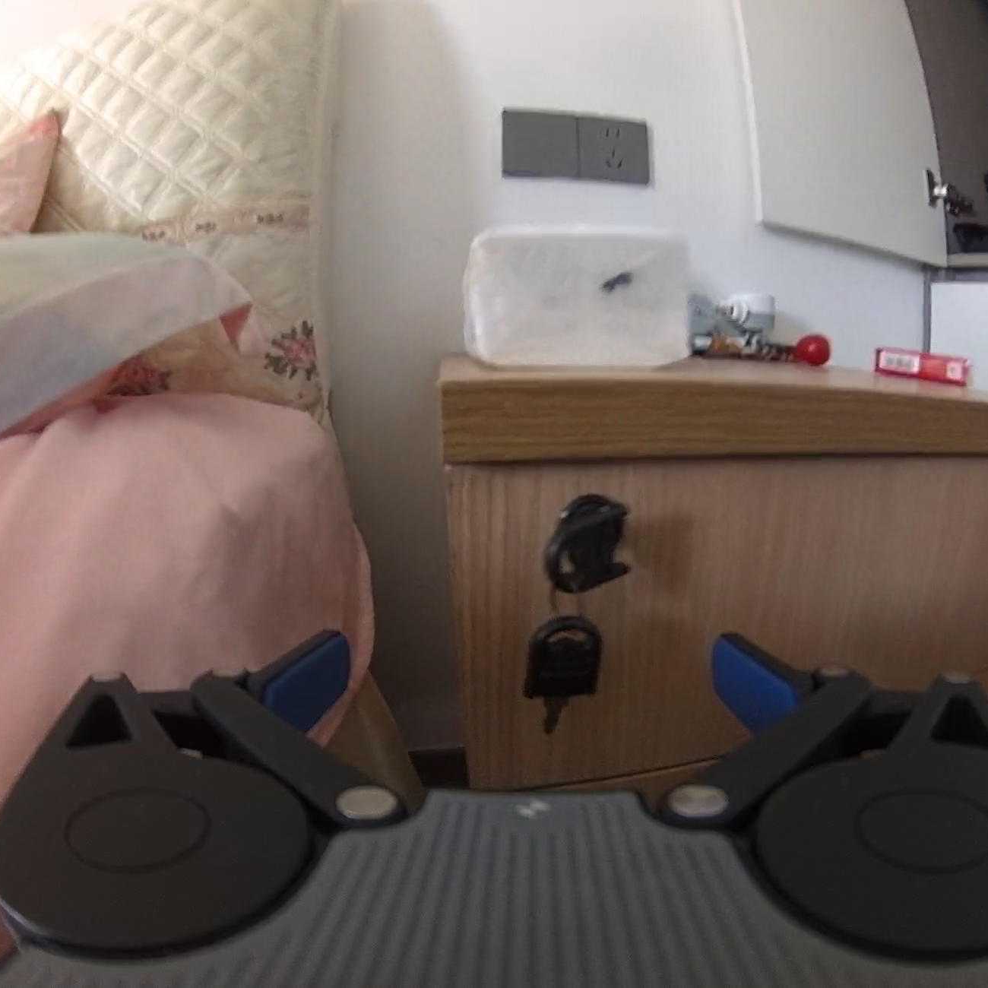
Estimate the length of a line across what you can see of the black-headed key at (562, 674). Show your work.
True size ≈ 2.4 cm
Endpoints: (527, 670), (597, 679)
Apparent size = sqrt((597 - 527)^2 + (679 - 670)^2) = 71 px
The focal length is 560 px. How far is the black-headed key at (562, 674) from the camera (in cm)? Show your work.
Depth = focal length * true size / apparent size = 560 * 2.4 / 71 = 18.9 cm
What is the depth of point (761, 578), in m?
0.21
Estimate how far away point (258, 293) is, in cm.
42.2
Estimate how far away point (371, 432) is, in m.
0.60
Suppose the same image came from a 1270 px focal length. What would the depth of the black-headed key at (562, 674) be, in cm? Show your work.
Depth = focal length * true size / apparent size = 1270 * 2.4 / 71 = 42.9 cm
